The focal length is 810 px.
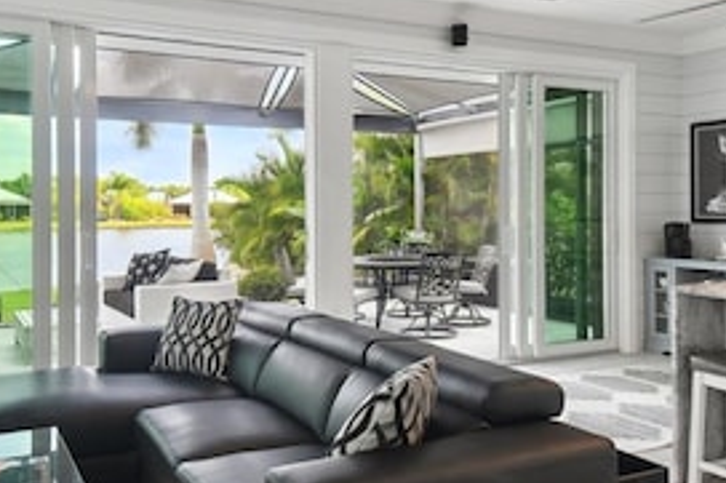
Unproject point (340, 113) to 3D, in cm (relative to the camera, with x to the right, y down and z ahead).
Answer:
(-15, -91, 580)

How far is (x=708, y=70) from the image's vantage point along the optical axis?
716 cm

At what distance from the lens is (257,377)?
385cm

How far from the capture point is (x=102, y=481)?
3.64 m

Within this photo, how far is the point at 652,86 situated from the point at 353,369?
514 cm

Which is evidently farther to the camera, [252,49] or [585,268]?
[585,268]

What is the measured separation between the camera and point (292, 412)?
11.2ft

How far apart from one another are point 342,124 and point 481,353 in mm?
2744

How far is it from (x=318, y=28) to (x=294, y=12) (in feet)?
0.65

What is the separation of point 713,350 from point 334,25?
11.0ft

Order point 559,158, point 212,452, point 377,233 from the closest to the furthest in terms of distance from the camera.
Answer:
point 212,452, point 559,158, point 377,233

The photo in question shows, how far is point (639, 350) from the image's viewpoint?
7.10 meters

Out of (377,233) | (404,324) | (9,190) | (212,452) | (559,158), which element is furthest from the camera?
(377,233)

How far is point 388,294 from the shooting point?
920 cm

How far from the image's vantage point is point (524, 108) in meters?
6.72

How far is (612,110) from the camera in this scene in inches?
282

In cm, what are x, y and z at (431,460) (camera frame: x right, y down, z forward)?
(18, 57, 212)

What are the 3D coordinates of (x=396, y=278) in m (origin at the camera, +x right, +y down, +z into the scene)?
(0.41, 0.45, 9.70)

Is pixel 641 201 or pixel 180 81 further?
pixel 180 81

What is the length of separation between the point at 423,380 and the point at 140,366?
7.92ft

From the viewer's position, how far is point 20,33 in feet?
15.8

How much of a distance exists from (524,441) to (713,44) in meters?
5.92

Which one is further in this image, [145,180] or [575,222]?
[145,180]
